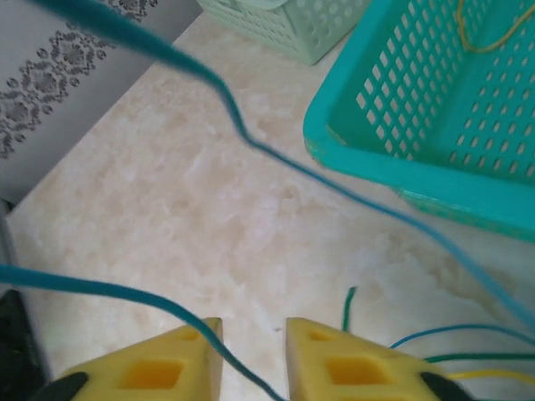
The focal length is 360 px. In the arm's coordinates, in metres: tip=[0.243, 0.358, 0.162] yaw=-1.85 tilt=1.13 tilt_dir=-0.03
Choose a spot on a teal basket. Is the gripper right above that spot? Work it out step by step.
Teal basket: pixel (418, 115)
Spot straight below the gripper: (377, 397)
Offset right in the image: about 0.067 m
Offset up in the image: about 0.161 m
Image right, in the arm's axes = (cos(yaw), sin(yaw)) = (cos(-1.85), sin(-1.85)) = (-0.276, -0.961)
Image up, in the arm's axes = (-sin(yaw), cos(yaw)) = (0.961, -0.276)
Move = offset right * image right + offset up * image up = 0.067 * (-0.276, -0.961) + 0.161 * (0.961, -0.276) = (0.136, -0.109) m
Goal = tip + move = (0.243, 0.358) + (0.136, -0.109) = (0.379, 0.249) m
Distance to move = sqrt(0.136^2 + (-0.109)^2) = 0.174 m
Lined up (within 0.02 m)? 0.174 >= 0.02, so no
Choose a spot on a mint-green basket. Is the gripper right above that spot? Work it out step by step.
Mint-green basket: pixel (300, 16)
Spot straight below the gripper: (377, 397)
Offset right in the image: about 0.006 m, after correcting for the viewing angle (in raw pixels, the point is left of the landing spot)
Offset up in the image: about 0.296 m
Image right, in the arm's axes = (cos(yaw), sin(yaw)) = (cos(-1.85), sin(-1.85)) = (-0.276, -0.961)
Image up, in the arm's axes = (-sin(yaw), cos(yaw)) = (0.961, -0.276)
Move = offset right * image right + offset up * image up = 0.006 * (-0.276, -0.961) + 0.296 * (0.961, -0.276) = (0.283, -0.087) m
Goal = tip + move = (0.243, 0.358) + (0.283, -0.087) = (0.526, 0.271) m
Distance to move = sqrt(0.283^2 + (-0.087)^2) = 0.296 m
Lined up (within 0.02 m)? 0.296 >= 0.02, so no
